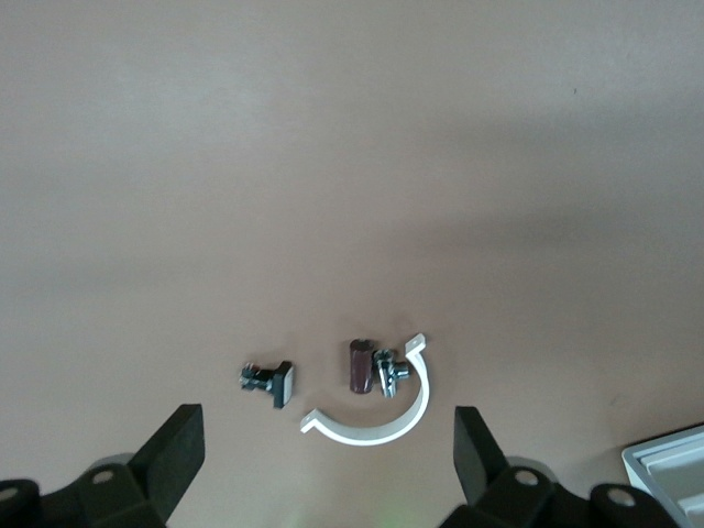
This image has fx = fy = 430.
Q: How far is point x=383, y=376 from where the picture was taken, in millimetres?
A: 515mm.
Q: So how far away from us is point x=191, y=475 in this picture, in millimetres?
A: 141mm.
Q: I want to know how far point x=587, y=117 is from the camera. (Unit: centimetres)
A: 42.8cm.
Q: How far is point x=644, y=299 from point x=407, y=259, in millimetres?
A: 284mm.
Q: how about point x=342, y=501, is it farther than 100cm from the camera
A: No.
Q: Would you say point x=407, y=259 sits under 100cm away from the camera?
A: Yes.
